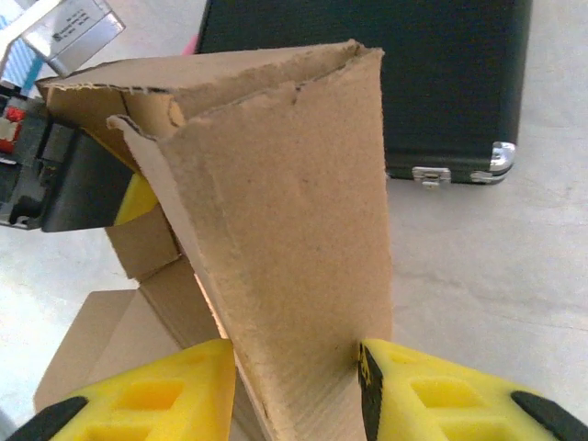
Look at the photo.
Can you tell me which is farther away, the surface at (x=476, y=114) or the surface at (x=480, y=426)?
(a) the surface at (x=476, y=114)
(b) the surface at (x=480, y=426)
a
Tell me how far it is between the surface at (x=533, y=339) and the surface at (x=432, y=28).
(a) 14.7 centimeters
(b) 67.0 centimeters
(c) 40.4 centimeters
(d) 24.3 centimeters
d
Is the surface at (x=533, y=339) or the surface at (x=240, y=24) the nearer one?
(a) the surface at (x=533, y=339)
(b) the surface at (x=240, y=24)
a
Estimate the real-world distance between the surface at (x=476, y=114) and the surface at (x=240, y=24).
(a) 9.2 centimeters
(b) 23.5 centimeters
(c) 14.7 centimeters
(d) 37.6 centimeters
b
I'm trying to figure out if the surface at (x=311, y=103) or the surface at (x=394, y=22) is closer to the camera. Which?
(a) the surface at (x=394, y=22)
(b) the surface at (x=311, y=103)
b
